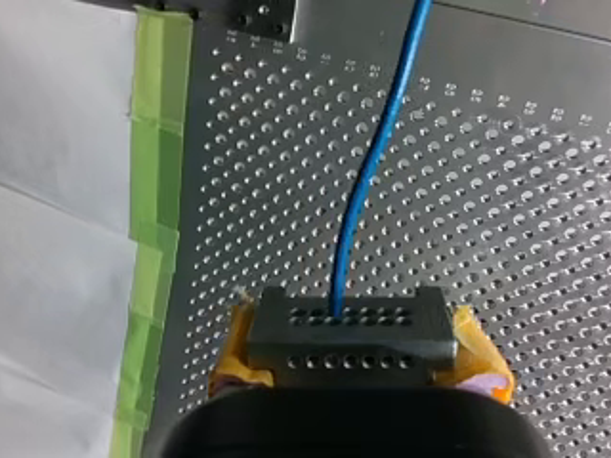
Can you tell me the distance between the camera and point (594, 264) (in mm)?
445

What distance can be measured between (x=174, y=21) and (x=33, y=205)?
25.2cm

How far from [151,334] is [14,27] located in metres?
0.314

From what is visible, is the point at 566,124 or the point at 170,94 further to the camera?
the point at 170,94

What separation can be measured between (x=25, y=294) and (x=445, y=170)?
486mm

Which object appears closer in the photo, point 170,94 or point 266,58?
point 266,58

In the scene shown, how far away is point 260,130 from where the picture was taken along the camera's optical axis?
492mm

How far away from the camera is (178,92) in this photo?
50.3cm

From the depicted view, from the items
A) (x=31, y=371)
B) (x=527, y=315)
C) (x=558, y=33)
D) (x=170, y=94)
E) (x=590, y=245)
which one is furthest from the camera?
(x=31, y=371)

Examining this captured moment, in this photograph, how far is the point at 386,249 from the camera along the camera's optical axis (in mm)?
496

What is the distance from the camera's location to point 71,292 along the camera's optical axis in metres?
0.629

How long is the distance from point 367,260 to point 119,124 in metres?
0.254

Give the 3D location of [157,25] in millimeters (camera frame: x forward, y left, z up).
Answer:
(487, 121, 167)

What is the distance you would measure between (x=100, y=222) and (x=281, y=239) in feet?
0.619

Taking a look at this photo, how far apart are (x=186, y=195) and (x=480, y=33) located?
0.288 meters

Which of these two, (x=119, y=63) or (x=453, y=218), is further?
(x=119, y=63)

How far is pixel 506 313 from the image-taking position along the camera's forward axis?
481mm

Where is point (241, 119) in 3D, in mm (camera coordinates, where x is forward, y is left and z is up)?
(494, 54, 93)

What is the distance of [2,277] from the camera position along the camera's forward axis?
2.176ft

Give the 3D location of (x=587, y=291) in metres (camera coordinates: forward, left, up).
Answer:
(0.453, -0.228, -0.050)

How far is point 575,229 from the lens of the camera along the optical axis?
17.35 inches

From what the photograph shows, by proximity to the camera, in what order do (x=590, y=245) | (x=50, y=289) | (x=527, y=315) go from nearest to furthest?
(x=590, y=245) < (x=527, y=315) < (x=50, y=289)

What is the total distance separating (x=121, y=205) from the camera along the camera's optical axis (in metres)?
0.563
